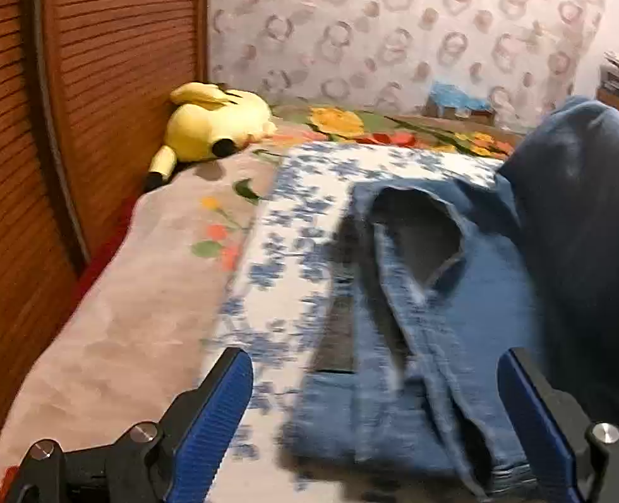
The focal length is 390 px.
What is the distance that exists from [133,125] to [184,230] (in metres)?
0.314

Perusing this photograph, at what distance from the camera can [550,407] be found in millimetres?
73

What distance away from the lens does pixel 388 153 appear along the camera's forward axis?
0.463m

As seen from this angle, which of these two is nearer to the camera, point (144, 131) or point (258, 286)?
point (258, 286)

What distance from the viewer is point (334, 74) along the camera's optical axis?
1974 millimetres

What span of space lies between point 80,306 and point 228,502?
601 mm

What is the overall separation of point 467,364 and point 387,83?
206.2 cm

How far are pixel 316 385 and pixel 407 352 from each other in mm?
52

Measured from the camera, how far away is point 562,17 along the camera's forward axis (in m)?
1.519

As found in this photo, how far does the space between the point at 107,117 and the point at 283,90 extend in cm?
152.0

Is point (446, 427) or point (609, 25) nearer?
point (446, 427)

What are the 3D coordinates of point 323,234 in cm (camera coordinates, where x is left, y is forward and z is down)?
(-1.1, 32.2, -1.4)

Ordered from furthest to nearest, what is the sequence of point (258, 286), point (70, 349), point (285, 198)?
point (70, 349) > point (285, 198) > point (258, 286)

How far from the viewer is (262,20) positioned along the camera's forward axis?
1.834 metres

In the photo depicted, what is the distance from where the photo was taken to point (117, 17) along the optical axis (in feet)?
2.093

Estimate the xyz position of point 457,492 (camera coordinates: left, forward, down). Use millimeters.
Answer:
(-66, 151, 116)

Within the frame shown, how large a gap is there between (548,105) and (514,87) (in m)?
0.241

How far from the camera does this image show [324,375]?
0.635 ft

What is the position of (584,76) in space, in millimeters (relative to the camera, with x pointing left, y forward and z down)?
(-1570, 1708, -1065)

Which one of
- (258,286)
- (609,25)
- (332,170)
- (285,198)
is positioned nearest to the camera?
(258,286)

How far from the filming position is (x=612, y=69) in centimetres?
156.3

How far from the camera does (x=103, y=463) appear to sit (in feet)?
0.223

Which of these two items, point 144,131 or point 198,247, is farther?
point 144,131
